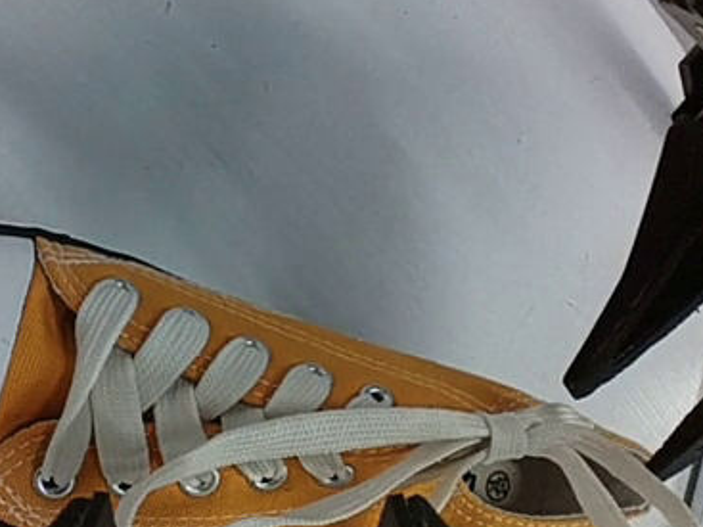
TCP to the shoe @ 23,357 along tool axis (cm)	4.2
